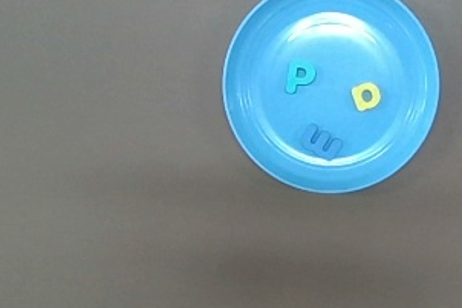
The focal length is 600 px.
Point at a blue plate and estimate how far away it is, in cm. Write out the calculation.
Location: (331, 66)
Opposite edges: (224, 85), (438, 85)
Size in pixels = 438 - 224 = 214 px
Physical size ≈ 19.5 cm
Depth = focal length * physical size / size in pixels = 600 * 19.5 / 214 = 54.7 cm
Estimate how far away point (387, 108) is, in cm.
55.8
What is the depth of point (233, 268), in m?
0.60
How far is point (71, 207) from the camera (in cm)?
58.9
